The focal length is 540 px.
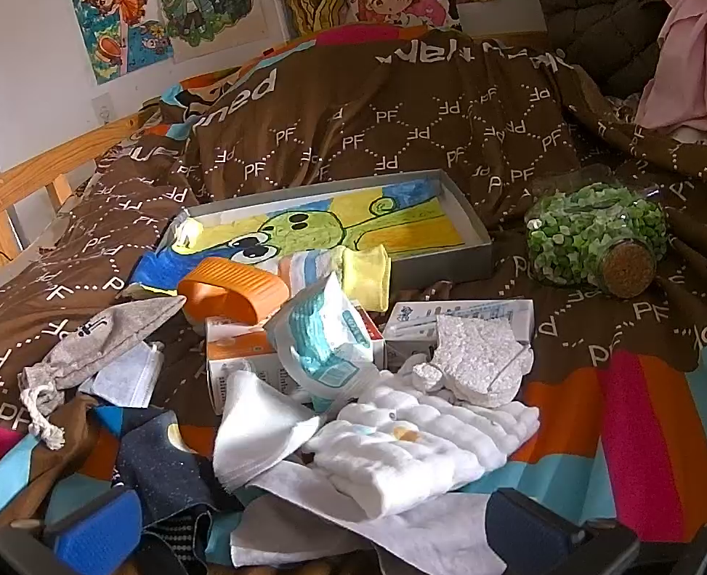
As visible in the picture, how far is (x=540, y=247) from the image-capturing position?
0.46 meters

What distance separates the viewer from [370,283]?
0.46 m

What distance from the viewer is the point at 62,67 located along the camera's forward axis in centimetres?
131.1

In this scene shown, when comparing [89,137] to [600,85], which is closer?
[600,85]

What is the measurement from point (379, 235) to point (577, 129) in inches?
14.24

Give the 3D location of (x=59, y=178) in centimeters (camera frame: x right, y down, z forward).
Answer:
(-52.8, -21.5, 86.6)

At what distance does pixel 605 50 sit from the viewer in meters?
0.80

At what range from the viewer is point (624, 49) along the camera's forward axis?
77.1cm

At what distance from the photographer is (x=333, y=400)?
322 millimetres

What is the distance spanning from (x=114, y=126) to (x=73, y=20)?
0.51 meters

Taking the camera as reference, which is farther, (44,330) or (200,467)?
(44,330)

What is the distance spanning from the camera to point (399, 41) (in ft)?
2.94

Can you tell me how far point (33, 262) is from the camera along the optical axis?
62.4cm

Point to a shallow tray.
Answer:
[477,239]

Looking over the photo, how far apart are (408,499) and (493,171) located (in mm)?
496

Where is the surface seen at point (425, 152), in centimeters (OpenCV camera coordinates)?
(10.4, -19.5, 75.3)

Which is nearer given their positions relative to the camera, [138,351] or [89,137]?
[138,351]

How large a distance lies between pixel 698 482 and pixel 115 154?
3.444ft
